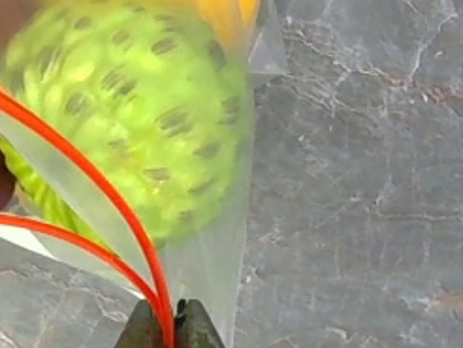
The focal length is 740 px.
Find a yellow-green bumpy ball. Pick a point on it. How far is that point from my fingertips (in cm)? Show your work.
Where the fingertips would meet: at (171, 309), depth: about 14.9 cm
Yellow-green bumpy ball: at (132, 78), depth: about 18.7 cm
Forward = object depth - fingertip depth = 18.7 - 14.9 = 3.8 cm
Right of the fingertips: about -1.0 cm
Down from the fingertips: about -5.5 cm
Distance = sqrt(forward^2 + right^2 + down^2) = sqrt(3.8^2 + (-1.0)^2 + (-5.5)^2) = 6.8 cm
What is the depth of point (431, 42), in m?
0.356
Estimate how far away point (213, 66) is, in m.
0.204
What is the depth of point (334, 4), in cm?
34.3
